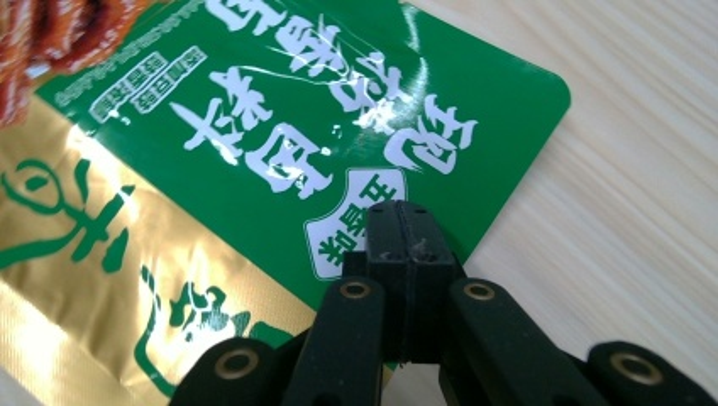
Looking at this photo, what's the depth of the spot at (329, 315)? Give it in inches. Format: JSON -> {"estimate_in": 2.5}
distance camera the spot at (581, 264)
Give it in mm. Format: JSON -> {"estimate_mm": 115}
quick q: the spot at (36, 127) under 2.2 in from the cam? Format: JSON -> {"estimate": false}
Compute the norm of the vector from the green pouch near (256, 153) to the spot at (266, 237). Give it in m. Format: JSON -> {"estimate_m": 0.031}
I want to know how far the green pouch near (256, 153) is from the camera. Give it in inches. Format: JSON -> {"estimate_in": 5.2}
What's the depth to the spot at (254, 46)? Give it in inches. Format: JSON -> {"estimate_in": 5.6}
